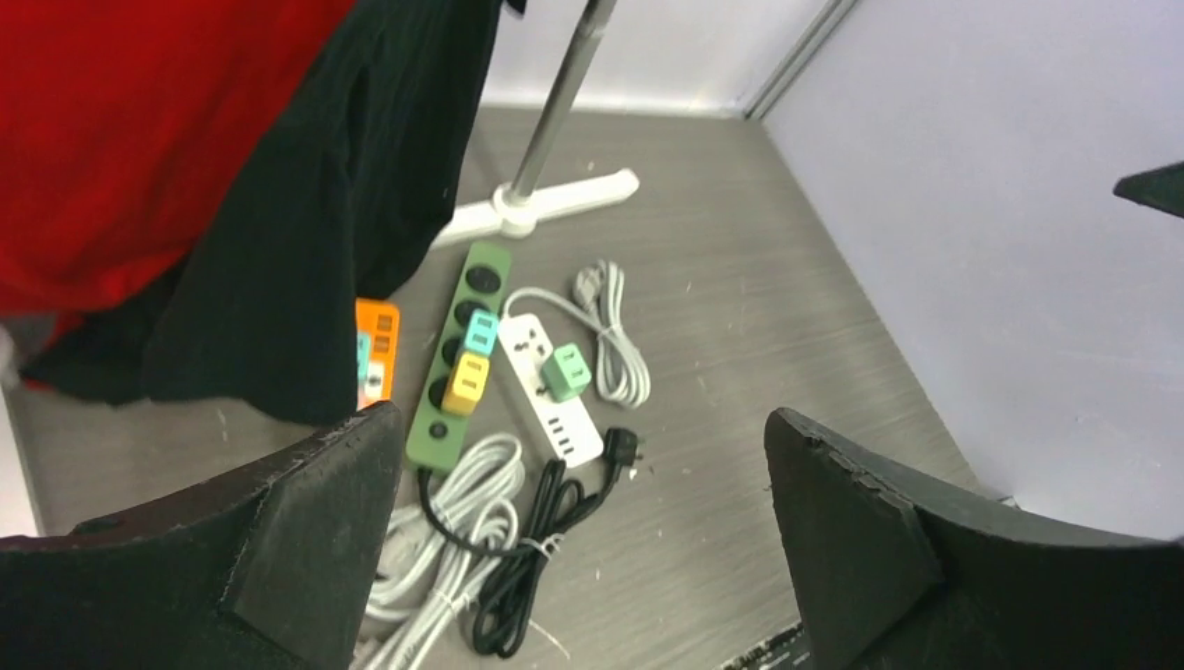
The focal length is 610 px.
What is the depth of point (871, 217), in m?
0.921
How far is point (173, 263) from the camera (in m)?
0.409
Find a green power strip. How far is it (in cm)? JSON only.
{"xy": [437, 426], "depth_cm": 51.9}
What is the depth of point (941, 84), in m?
0.806
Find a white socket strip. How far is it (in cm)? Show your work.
Pixel: (564, 422)
Endpoints: (508, 317), (584, 462)
Size in pixels = sqrt((584 - 508)^2 + (462 - 317)^2) = 164 px
Real size: about 16.1 cm
Depth = focal length * real size / size in pixels = 610 * 16.1 / 164 = 59.9 cm
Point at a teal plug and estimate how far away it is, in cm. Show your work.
Pixel: (564, 369)
Endpoints: (553, 351), (576, 395)
Size in pixels = sqrt((576 - 553)^2 + (395 - 351)^2) = 50 px
Real size: about 4.6 cm
Depth = focal length * real size / size in pixels = 610 * 4.6 / 50 = 56.1 cm
